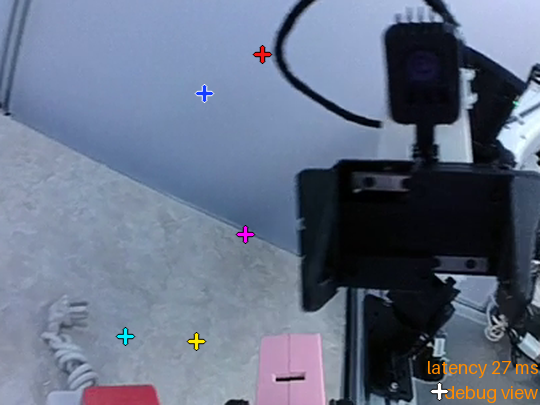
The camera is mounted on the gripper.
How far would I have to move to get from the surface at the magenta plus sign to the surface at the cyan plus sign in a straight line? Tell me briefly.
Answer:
Somewhere around 12.1 inches.
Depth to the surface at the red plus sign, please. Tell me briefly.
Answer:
Approximately 27.5 inches.
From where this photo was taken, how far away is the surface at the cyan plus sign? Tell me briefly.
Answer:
Around 19.0 inches.
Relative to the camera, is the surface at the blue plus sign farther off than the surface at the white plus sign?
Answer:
Yes
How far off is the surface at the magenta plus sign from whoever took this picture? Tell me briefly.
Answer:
Roughly 29.5 inches.
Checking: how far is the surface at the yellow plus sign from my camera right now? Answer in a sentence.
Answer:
It's about 20.5 inches away.
